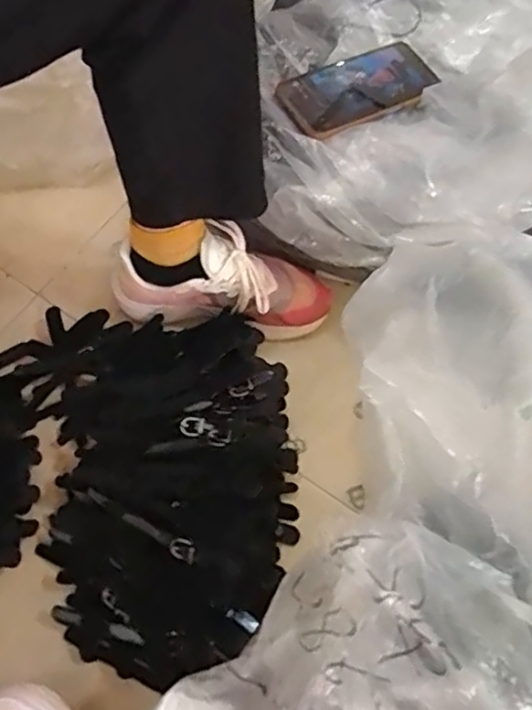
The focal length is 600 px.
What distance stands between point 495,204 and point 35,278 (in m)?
0.502

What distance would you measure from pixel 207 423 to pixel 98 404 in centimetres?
13.8

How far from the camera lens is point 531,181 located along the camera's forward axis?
452 mm

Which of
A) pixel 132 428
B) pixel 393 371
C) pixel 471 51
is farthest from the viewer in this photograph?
pixel 471 51

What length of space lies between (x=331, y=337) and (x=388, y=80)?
0.906 feet

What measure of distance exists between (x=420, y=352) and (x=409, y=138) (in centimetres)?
22.5

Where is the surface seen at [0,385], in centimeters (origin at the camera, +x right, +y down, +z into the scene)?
(-28.1, 3.1, 62.5)

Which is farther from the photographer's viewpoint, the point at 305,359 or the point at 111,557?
the point at 305,359

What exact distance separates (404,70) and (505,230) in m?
0.231

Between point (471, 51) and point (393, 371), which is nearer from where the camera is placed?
point (393, 371)

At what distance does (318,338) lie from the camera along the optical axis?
68.2cm

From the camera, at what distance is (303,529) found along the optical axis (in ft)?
1.976

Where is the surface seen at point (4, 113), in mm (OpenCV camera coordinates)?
(-329, -303, 701)

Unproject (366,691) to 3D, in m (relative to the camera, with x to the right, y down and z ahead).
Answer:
(0.055, 0.188, 0.382)

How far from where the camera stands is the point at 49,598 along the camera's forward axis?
56.1 cm

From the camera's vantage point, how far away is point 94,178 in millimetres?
711

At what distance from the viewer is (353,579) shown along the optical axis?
412 mm

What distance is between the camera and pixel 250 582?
0.500 metres

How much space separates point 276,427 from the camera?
22.02 inches

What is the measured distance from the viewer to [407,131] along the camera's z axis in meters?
0.559

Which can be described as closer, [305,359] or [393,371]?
[393,371]

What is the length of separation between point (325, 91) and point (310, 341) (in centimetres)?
26.7

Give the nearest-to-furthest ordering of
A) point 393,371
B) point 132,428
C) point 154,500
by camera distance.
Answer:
point 393,371
point 154,500
point 132,428
